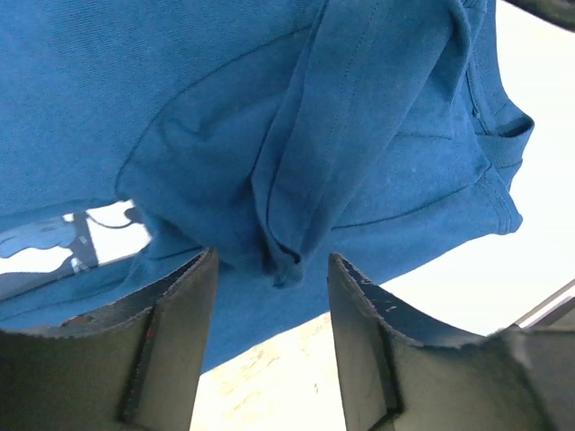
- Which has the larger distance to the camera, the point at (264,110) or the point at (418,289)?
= point at (418,289)
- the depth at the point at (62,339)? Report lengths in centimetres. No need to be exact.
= 5
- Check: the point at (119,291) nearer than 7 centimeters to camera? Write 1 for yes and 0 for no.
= 0
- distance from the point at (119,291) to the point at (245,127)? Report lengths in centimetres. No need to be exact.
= 9
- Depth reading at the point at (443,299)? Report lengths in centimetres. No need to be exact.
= 27
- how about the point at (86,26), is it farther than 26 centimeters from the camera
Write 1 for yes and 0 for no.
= 0
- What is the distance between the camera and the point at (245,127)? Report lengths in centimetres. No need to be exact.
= 16
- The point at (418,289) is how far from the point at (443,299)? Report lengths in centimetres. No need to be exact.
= 3
